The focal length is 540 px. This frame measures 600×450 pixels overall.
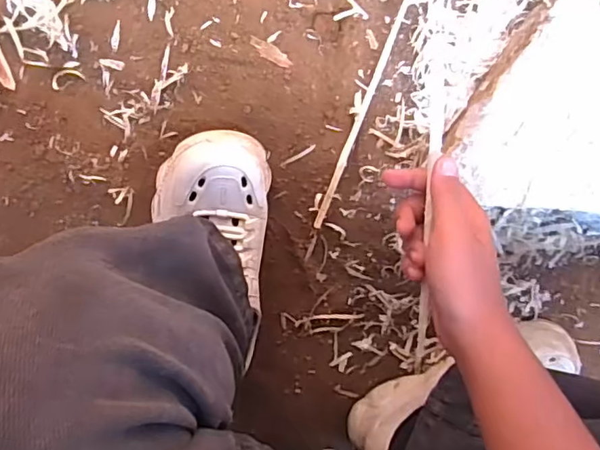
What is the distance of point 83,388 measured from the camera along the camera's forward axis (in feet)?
0.626

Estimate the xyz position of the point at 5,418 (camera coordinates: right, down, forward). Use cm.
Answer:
(-8.9, 5.7, 17.7)

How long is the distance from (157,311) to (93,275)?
0.040 metres

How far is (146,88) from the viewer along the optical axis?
0.523 m

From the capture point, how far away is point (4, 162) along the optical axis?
553mm

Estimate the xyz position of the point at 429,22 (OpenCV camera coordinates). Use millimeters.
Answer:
(133, -210, 533)

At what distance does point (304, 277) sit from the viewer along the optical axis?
640 millimetres

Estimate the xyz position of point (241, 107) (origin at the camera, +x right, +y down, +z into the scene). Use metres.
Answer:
(-0.057, -0.119, 0.528)

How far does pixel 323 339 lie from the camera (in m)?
0.695

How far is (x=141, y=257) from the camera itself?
333 mm

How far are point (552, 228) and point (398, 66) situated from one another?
0.805 ft

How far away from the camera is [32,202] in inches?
22.82

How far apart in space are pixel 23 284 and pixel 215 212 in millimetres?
310

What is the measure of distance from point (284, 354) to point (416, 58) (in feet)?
1.267

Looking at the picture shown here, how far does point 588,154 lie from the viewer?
1.604 ft

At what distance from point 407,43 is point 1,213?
46.5 centimetres

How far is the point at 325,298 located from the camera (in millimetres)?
661

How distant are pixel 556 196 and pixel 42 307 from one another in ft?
1.467
